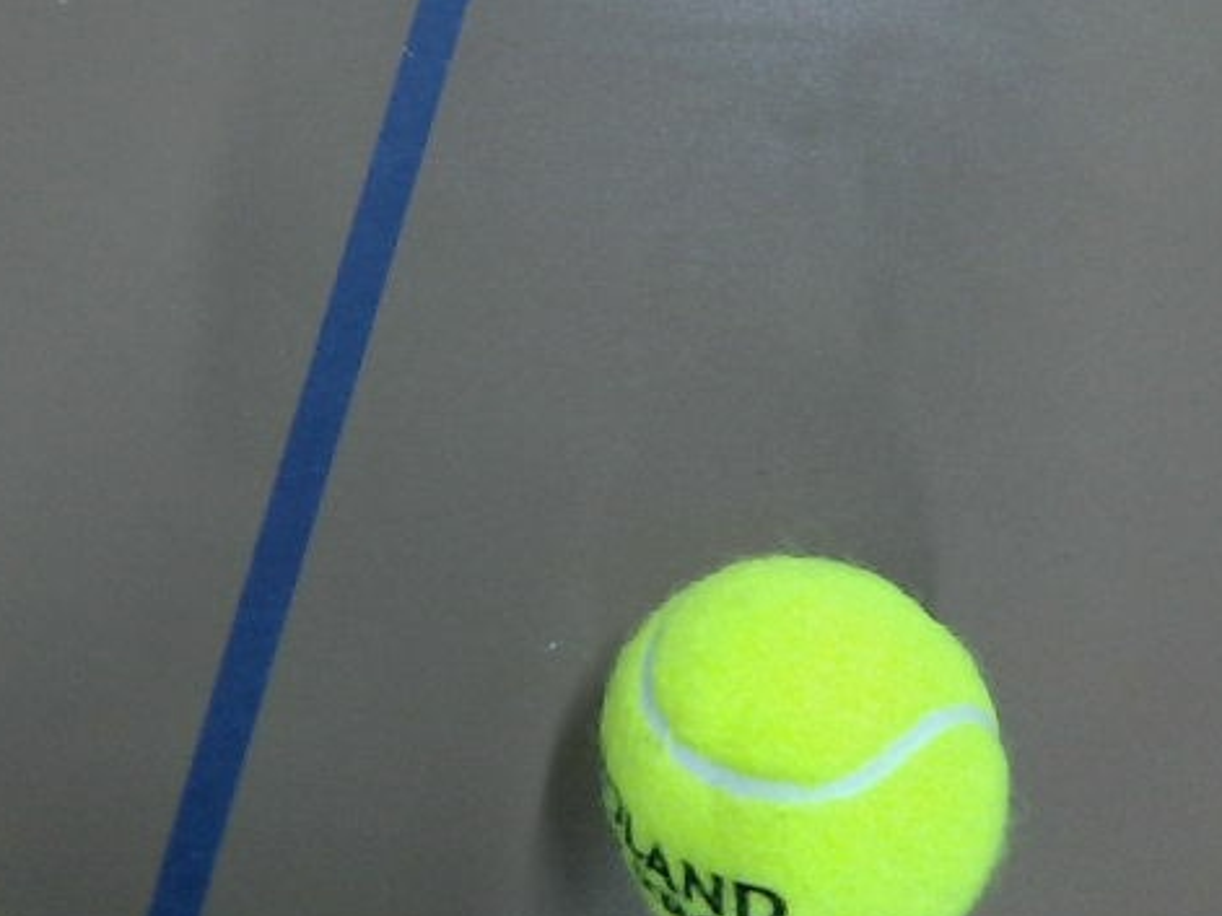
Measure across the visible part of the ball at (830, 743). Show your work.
Real size: about 6.5 cm
Endpoints: (603, 743), (1000, 743)
Size in pixels = 1000 - 603 = 397 px
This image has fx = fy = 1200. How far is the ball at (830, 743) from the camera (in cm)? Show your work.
Distance = focal length * real size / size in pixels = 1200 * 6.5 / 397 = 19.6 cm
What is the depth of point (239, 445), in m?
0.245
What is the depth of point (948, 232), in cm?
25.3
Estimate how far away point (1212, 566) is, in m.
0.247
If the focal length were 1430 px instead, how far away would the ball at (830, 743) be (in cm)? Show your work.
Distance = focal length * real size / size in pixels = 1430 * 6.5 / 397 = 23.4 cm
